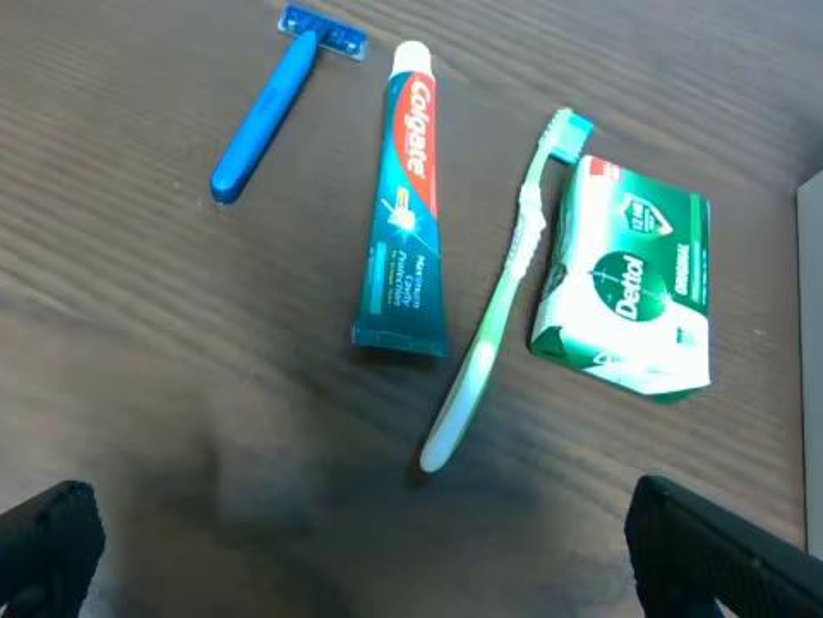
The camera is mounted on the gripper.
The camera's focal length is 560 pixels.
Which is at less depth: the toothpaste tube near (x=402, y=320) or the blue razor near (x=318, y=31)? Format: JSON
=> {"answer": "toothpaste tube"}
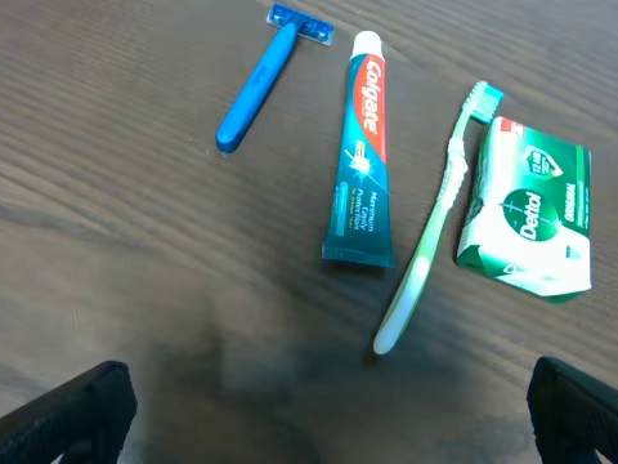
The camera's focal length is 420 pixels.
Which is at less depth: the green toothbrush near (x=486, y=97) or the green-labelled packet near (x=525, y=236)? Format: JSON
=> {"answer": "green-labelled packet"}
